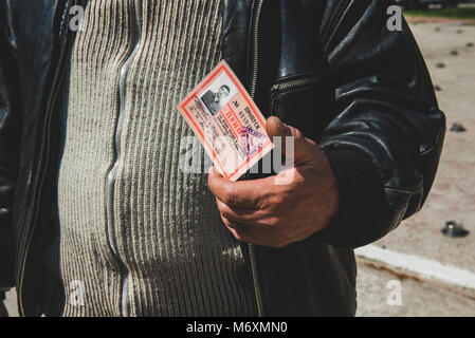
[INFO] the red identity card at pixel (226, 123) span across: 6.6 centimeters
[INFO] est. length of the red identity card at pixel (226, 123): 10.0 centimeters
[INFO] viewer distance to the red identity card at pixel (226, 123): 77.1 centimeters
